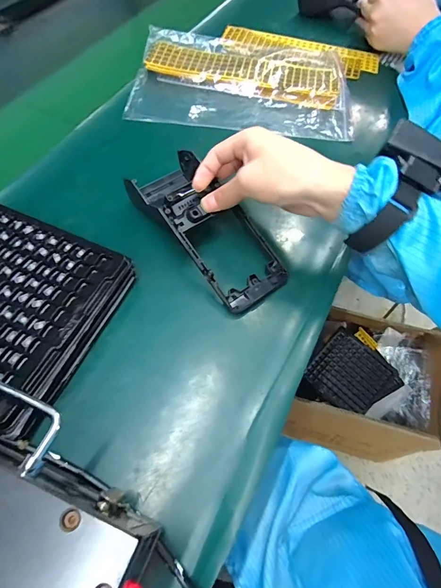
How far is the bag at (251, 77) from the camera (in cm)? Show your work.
Opposite edges: (137, 73), (349, 96)
Real size ~ 30.1 cm
Size in the image = sqrt((349 - 137)**2 + (96 - 73)**2) = 213 px
Focal length ~ 360 px
Depth = focal length * real size / size in the image = 360 * 30.1 / 213 = 50.9 cm
